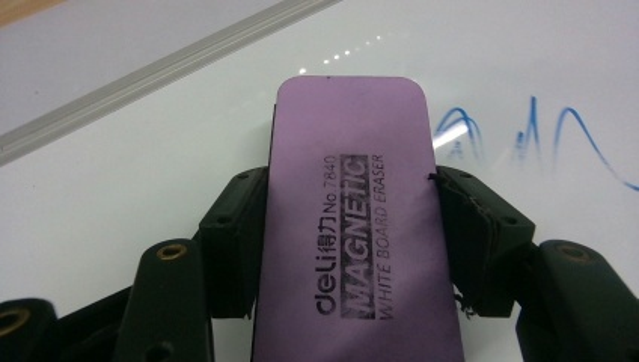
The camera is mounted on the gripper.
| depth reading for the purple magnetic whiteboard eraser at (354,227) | 82 mm |
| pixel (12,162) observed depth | 150 mm |
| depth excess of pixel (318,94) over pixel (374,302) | 25 mm |
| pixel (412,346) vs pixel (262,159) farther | pixel (262,159) |
